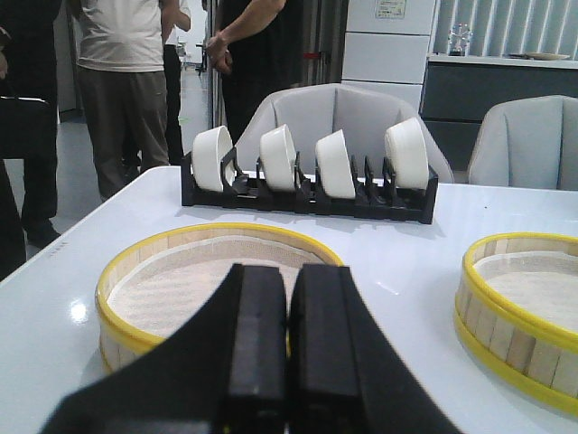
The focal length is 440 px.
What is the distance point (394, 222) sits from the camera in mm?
697

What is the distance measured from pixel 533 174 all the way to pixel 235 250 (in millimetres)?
803

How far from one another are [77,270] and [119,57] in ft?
5.741

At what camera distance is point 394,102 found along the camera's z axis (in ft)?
3.305

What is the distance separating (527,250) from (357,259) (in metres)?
0.197

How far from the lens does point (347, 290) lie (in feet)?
0.339

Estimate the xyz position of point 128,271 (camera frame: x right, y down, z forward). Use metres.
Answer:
(-0.159, 0.074, 0.438)

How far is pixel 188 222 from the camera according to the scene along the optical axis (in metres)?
0.662

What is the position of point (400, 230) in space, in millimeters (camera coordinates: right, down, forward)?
(168, 50, 672)

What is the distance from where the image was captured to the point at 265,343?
8.2 cm

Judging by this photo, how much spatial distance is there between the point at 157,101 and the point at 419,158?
178.0 centimetres

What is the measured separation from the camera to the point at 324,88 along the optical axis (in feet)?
3.447

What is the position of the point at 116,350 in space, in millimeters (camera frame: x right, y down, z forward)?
(-131, 115, 335)

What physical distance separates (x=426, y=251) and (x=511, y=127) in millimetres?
571

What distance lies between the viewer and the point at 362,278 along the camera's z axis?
532 mm

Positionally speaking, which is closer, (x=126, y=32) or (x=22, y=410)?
(x=22, y=410)

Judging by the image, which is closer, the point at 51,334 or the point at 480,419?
the point at 480,419

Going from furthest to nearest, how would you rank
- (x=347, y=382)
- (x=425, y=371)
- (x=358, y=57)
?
(x=358, y=57)
(x=425, y=371)
(x=347, y=382)

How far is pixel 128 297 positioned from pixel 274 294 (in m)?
0.365

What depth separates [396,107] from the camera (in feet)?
3.290

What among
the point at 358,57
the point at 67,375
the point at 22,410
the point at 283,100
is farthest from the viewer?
the point at 358,57

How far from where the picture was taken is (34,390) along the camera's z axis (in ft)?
1.133
